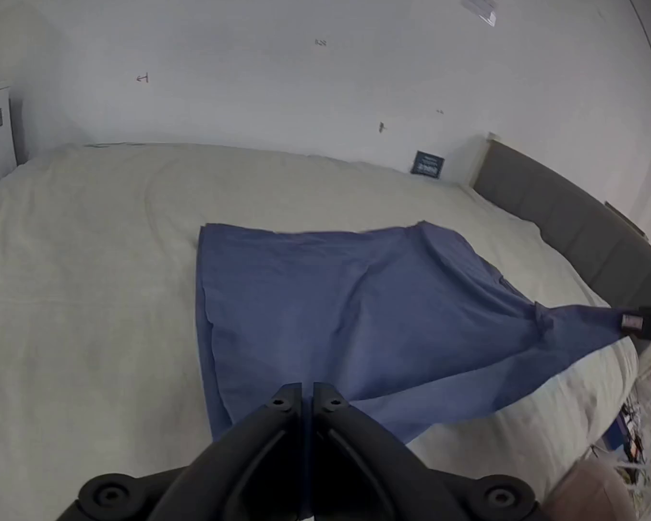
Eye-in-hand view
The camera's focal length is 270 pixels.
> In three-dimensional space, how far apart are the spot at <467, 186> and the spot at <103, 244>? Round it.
1.39 m
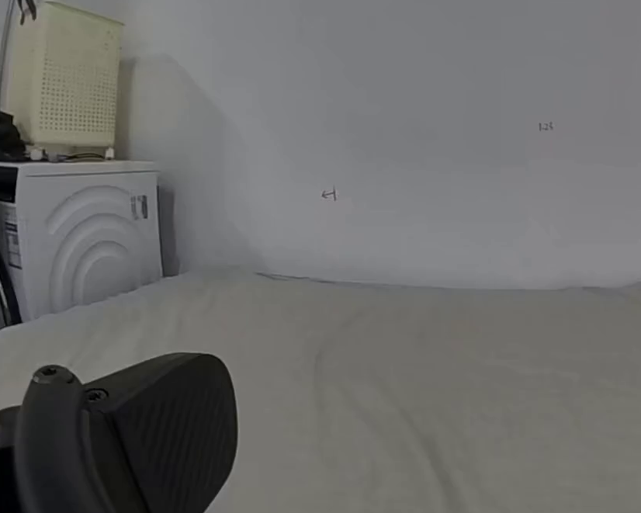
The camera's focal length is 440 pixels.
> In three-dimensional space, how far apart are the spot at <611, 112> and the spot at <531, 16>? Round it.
0.27 m
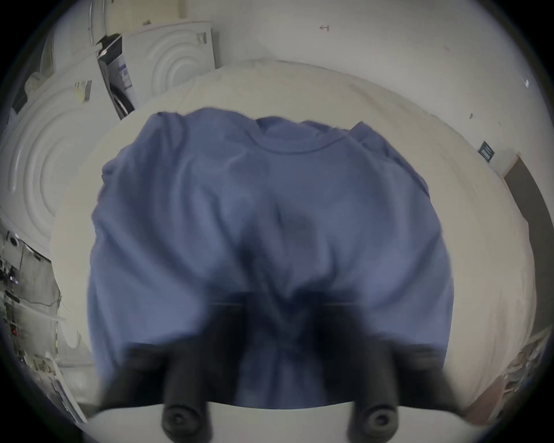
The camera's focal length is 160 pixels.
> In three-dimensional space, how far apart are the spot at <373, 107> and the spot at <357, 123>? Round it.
0.14 m
